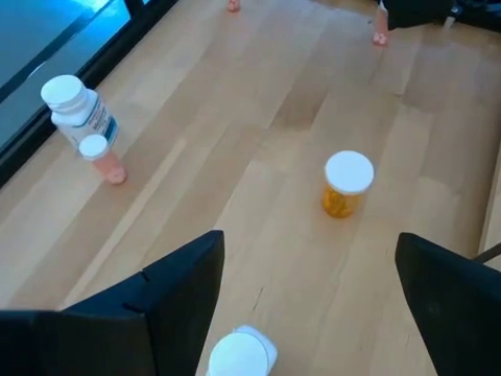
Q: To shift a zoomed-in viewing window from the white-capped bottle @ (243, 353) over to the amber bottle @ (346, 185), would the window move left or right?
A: right
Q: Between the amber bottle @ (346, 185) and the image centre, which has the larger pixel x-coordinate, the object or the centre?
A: the object
